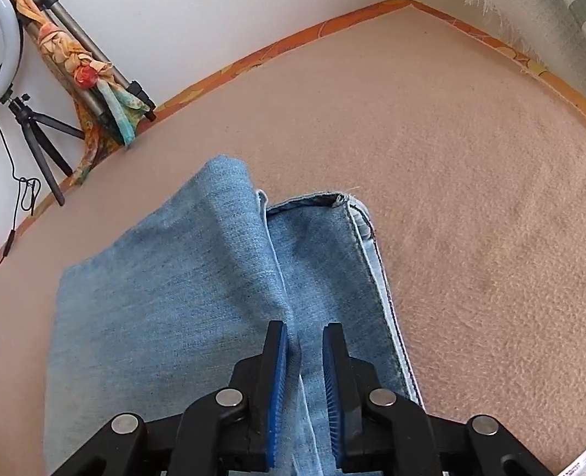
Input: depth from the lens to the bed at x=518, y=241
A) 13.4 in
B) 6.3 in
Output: B
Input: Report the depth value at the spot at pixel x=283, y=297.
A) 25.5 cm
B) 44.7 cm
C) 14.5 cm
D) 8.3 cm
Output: C
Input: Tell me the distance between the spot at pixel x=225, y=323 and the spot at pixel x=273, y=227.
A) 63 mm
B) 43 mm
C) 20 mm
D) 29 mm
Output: A
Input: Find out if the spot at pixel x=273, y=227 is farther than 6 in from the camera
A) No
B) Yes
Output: B
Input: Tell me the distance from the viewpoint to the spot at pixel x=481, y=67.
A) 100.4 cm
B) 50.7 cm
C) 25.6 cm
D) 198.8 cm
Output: C
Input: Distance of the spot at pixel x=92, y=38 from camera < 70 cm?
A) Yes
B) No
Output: A
